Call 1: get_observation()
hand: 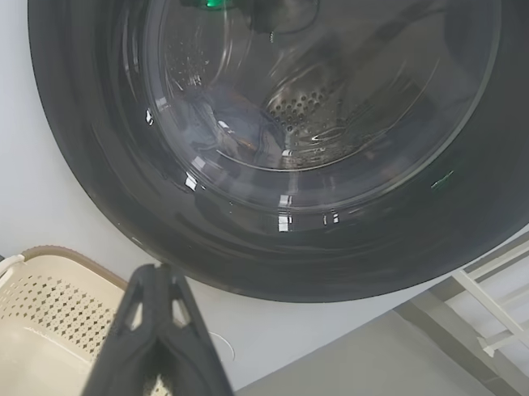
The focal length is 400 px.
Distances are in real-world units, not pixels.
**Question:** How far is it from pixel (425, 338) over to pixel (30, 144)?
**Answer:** about 1.667 metres

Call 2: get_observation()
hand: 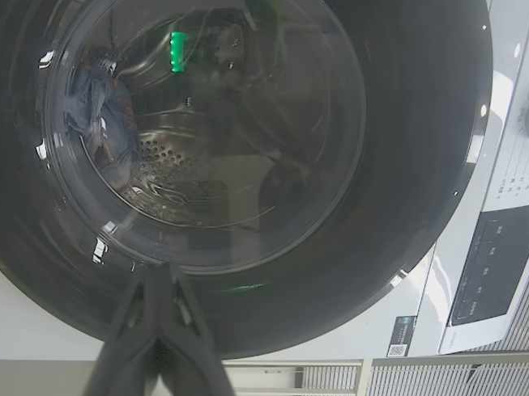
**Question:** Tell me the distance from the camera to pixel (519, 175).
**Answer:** about 0.454 metres

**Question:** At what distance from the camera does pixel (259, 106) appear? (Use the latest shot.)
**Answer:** about 0.388 metres

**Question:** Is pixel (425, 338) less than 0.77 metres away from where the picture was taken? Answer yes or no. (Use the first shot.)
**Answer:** no

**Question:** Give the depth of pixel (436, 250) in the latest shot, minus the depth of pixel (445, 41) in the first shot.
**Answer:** 0.097 metres

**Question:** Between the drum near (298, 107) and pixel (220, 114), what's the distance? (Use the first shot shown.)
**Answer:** about 0.077 metres

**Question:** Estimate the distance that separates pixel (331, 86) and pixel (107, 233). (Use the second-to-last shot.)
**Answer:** about 0.305 metres

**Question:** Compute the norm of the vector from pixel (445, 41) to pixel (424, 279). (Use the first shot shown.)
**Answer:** about 0.227 metres

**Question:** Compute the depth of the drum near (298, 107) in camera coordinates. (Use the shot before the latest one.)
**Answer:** about 0.411 metres

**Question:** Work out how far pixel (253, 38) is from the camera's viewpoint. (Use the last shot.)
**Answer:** about 0.369 metres

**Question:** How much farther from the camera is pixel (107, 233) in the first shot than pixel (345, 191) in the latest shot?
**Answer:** 0.066 metres

